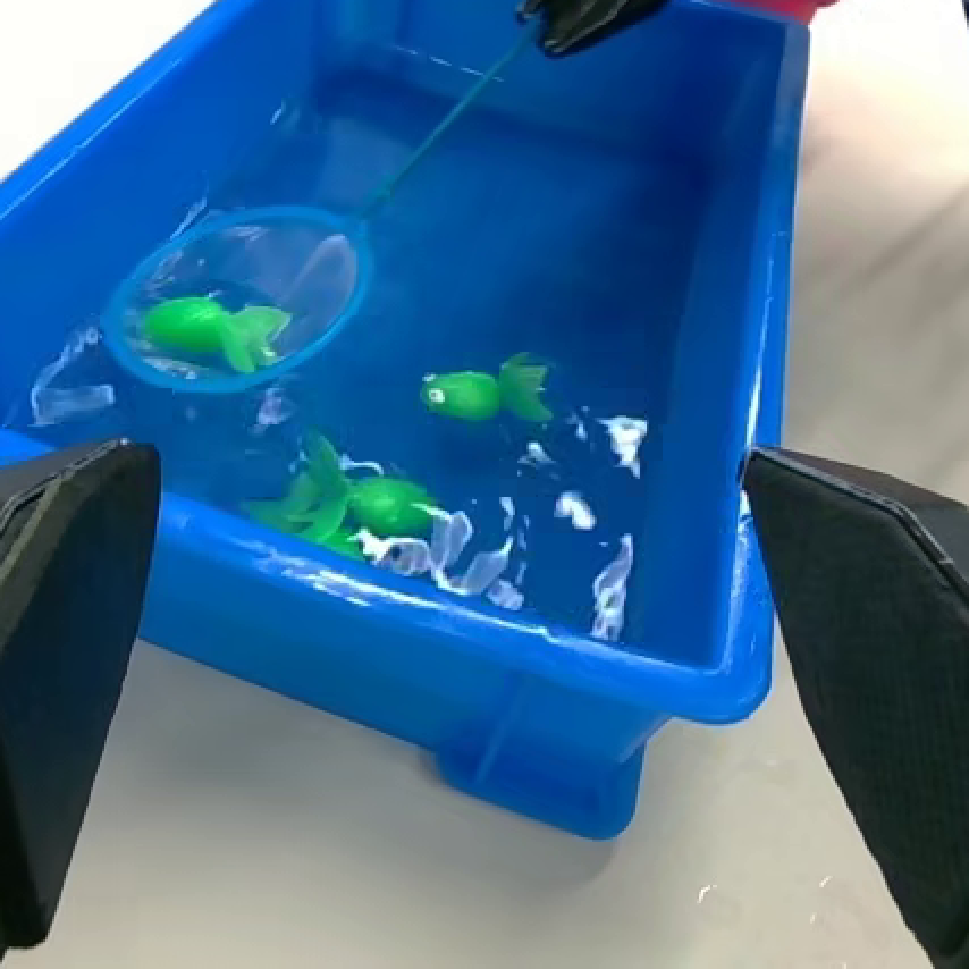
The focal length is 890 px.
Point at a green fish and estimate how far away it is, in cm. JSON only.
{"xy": [468, 395], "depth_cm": 24.9}
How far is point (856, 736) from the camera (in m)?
0.08
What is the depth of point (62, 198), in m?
0.22
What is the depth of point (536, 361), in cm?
27.2
